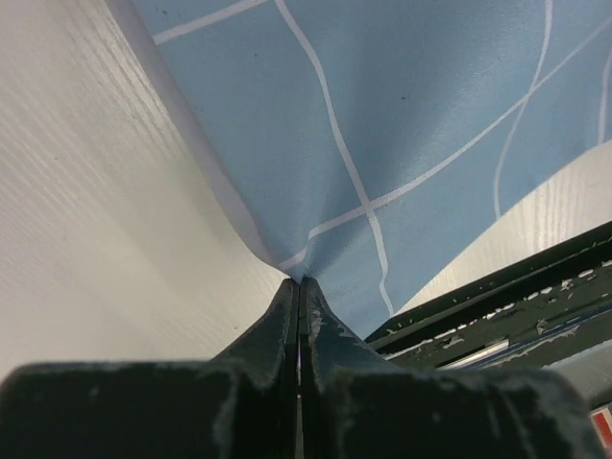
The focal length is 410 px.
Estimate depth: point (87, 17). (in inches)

Roughly 6.4 inches.

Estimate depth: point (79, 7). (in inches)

Roughly 6.3 inches.

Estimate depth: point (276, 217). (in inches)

Roughly 8.2 inches.

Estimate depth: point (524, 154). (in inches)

Roughly 9.5 inches.

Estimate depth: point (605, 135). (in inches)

Roughly 9.8 inches.

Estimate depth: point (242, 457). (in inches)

Roughly 1.5 inches.

